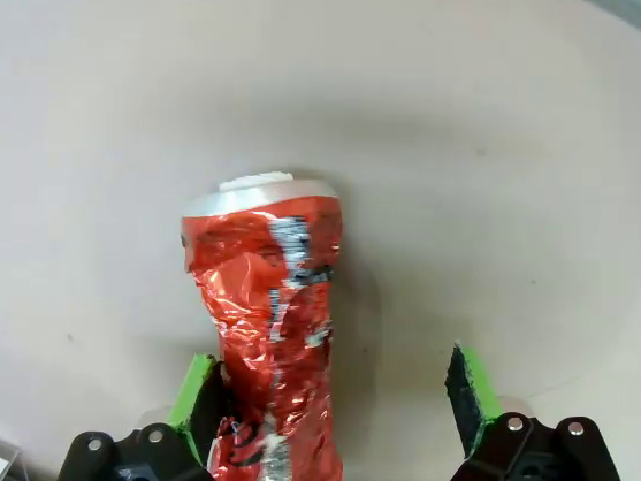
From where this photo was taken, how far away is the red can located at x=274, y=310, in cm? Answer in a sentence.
From the viewpoint of this photo, the red can located at x=274, y=310 is 11.5cm away.

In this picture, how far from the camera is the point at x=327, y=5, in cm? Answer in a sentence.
The estimated depth of the point at x=327, y=5 from the camera is 15.3cm.

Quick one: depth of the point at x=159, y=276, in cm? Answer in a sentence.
In camera coordinates, the point at x=159, y=276 has a depth of 16.3cm.

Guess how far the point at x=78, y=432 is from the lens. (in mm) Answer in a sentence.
The camera is separated from the point at x=78, y=432 by 171mm.

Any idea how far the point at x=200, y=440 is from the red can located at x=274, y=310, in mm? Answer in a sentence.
Taking depth into account, the point at x=200, y=440 and the red can located at x=274, y=310 are 43mm apart.

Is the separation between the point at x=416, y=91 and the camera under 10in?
Yes.

